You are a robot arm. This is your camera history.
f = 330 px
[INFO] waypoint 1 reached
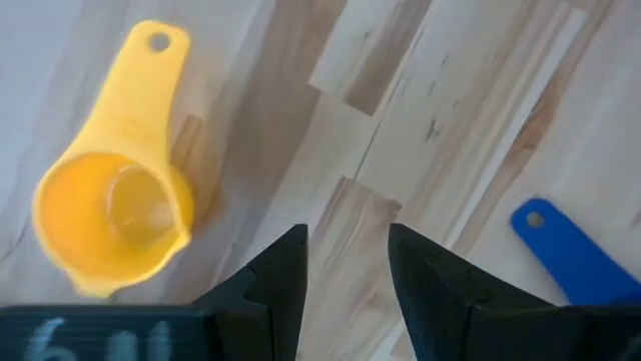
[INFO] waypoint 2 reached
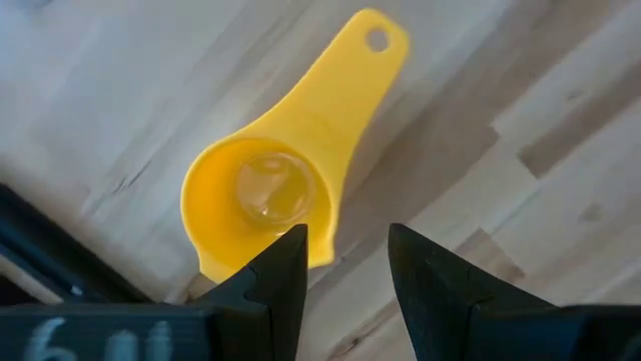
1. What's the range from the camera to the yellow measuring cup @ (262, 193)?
18.4 cm.
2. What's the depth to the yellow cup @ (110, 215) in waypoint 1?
19.6 cm.
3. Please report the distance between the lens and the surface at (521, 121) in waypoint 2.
17.3 cm.
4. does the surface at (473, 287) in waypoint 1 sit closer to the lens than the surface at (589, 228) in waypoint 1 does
Yes.
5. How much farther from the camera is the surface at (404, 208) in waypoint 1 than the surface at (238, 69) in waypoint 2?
4.0 cm.
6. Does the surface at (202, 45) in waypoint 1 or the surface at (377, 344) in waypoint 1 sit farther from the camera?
The surface at (377, 344) in waypoint 1.
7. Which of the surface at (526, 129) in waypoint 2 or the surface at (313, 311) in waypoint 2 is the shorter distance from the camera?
The surface at (526, 129) in waypoint 2.
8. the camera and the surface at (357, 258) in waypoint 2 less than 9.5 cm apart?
No.
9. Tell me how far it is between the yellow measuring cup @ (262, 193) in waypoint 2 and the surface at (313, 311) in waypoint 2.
8.5 cm.
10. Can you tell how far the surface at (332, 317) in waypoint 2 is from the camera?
20.8 cm.
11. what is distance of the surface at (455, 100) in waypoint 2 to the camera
17.1 cm.
